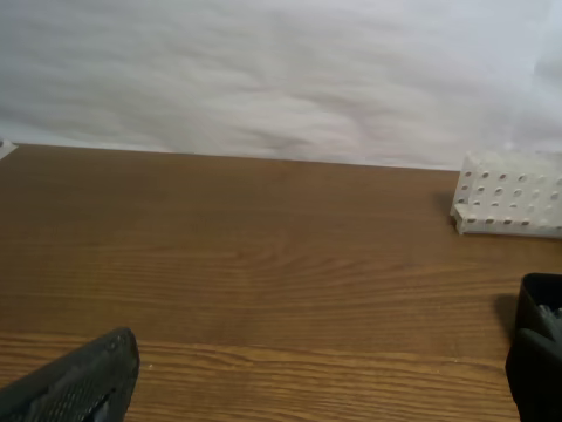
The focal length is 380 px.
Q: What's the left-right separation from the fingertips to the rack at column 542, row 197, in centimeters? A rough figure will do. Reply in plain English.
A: In the left-right direction, the rack at column 542, row 197 is displaced from the claw by 25 cm to the right.
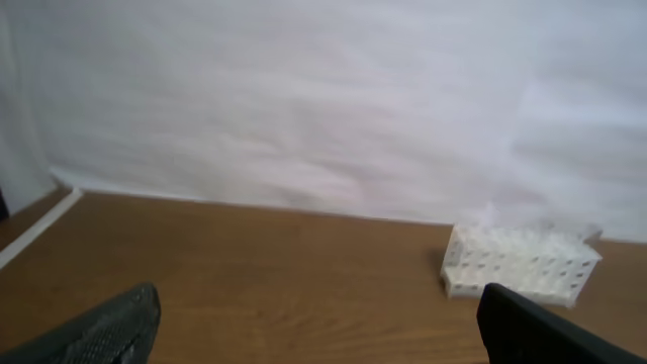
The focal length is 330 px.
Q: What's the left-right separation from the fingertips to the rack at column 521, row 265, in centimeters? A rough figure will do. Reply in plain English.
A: In the left-right direction, the rack at column 521, row 265 is displaced from the claw by 27 cm to the right.
